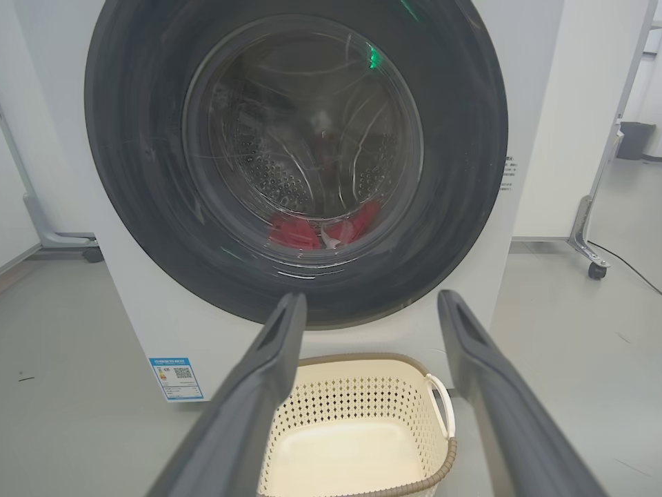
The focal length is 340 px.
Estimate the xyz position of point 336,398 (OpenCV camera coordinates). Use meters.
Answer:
(0.010, 0.247, 0.545)

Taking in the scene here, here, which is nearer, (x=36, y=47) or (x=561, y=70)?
(x=36, y=47)

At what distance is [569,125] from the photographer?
91.8cm

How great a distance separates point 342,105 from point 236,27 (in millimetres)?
136

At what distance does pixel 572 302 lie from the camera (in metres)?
0.846

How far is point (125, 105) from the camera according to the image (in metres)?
0.369

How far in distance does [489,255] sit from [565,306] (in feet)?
1.889

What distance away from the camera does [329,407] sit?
0.551 metres

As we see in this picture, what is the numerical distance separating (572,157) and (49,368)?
4.510 feet

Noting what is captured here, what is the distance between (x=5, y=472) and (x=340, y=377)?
477 millimetres

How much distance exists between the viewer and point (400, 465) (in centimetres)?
48.6

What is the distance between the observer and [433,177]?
406mm

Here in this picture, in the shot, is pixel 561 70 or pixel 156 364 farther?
pixel 561 70

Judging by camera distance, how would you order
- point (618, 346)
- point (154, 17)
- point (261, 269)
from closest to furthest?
1. point (154, 17)
2. point (261, 269)
3. point (618, 346)

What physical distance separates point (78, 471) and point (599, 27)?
1.381m

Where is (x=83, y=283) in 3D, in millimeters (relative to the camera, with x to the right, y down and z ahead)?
(-601, 86, 867)

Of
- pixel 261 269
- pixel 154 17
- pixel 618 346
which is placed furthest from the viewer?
pixel 618 346

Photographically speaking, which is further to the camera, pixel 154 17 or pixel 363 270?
pixel 363 270

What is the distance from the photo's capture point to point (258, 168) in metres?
0.462

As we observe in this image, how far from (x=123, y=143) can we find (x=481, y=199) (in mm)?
402

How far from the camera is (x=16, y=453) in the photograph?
1.594 feet

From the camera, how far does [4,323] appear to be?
2.336 feet

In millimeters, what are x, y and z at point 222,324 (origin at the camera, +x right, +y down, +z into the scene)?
(-156, 111, 505)
